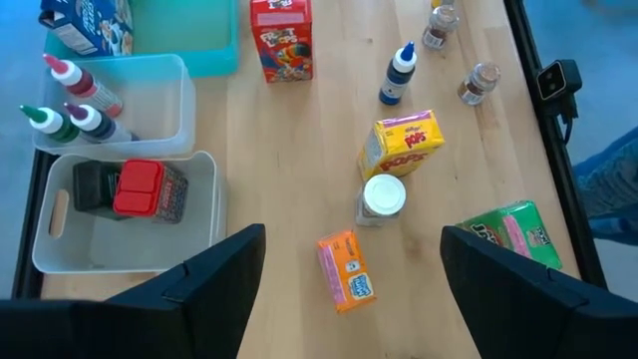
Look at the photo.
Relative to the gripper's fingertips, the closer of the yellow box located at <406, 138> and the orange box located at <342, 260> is the orange box.
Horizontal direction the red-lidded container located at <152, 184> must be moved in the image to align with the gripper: right.
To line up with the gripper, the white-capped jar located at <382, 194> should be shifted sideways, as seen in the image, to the left.
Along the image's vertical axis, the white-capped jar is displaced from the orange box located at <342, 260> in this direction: up.
